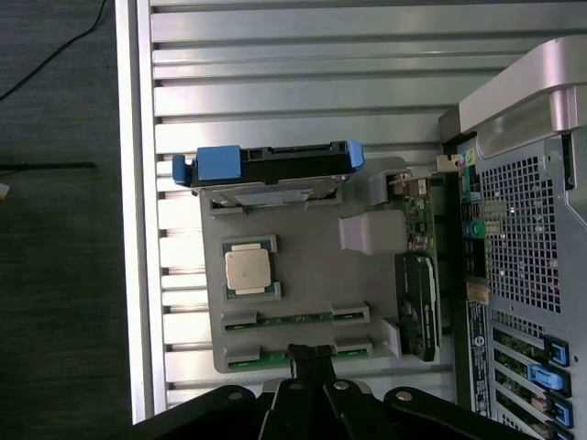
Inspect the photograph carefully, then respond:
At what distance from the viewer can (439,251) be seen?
1.257ft

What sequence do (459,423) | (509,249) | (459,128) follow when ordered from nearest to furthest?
(459,423) → (509,249) → (459,128)

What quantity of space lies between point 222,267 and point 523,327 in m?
0.272

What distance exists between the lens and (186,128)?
0.380 meters

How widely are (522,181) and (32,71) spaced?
1.523 metres

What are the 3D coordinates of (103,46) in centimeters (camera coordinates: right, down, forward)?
(-65.6, -61.6, 123.5)

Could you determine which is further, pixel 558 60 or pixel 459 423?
pixel 558 60

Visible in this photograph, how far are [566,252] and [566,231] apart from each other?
0.046 ft

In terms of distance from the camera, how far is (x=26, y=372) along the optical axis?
3.890 ft

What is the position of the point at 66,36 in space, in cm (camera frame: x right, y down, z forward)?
(-78.5, -65.3, 123.8)

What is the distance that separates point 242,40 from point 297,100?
0.088m

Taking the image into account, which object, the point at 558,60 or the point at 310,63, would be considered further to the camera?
the point at 310,63

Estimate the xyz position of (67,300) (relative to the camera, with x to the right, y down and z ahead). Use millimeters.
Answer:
(-752, 254, 1193)

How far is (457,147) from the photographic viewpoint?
367mm

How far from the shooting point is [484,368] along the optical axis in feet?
1.197

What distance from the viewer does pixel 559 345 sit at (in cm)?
24.0

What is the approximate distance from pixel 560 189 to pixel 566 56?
0.270ft

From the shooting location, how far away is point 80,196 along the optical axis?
3.965 ft

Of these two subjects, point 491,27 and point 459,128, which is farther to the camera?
point 491,27

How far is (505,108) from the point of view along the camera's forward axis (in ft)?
0.867

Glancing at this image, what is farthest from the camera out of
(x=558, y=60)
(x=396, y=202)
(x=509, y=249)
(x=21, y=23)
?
(x=21, y=23)

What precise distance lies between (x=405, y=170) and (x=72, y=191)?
121.9 cm

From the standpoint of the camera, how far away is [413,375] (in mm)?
380
